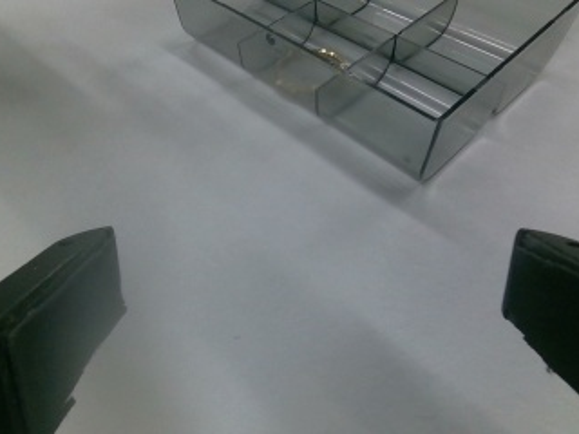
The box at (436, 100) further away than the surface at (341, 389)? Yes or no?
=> Yes.
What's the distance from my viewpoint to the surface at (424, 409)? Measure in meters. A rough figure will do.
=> Approximately 0.13 meters.
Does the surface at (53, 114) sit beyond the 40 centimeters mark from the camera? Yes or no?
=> No.
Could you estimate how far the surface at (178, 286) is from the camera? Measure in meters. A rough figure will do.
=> Approximately 0.16 meters.
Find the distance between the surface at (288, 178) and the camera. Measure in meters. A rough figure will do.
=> Approximately 0.19 meters.
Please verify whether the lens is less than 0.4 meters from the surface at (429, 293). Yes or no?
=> Yes.
